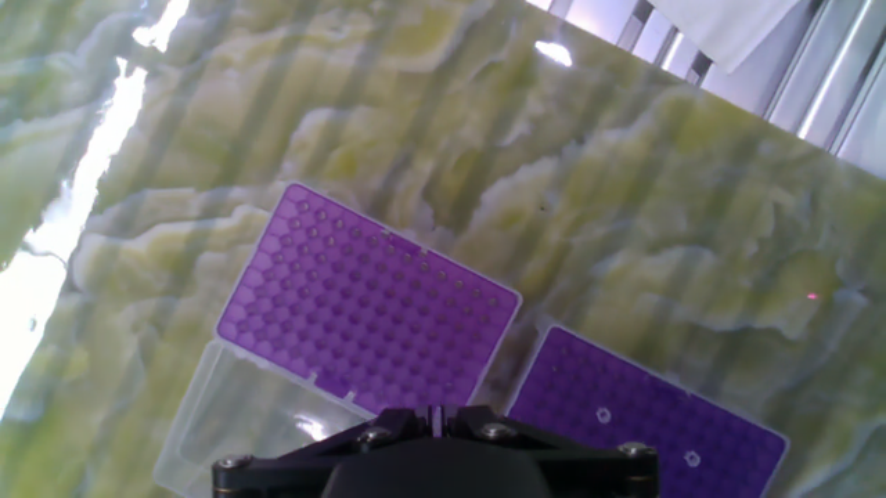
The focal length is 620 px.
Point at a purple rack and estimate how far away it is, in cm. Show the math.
Pixel: (357, 310)
Edge pixels: (252, 257), (483, 374)
Apparent span = sqrt((483 - 252)**2 + (374 - 257)**2) = 259 px
Actual span ~ 11.9 cm
Distance = focal length * actual span / apparent span = 620 * 11.9 / 259 = 28.5 cm
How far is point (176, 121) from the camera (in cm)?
33.0
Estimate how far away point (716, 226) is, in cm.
32.7
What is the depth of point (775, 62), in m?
0.326
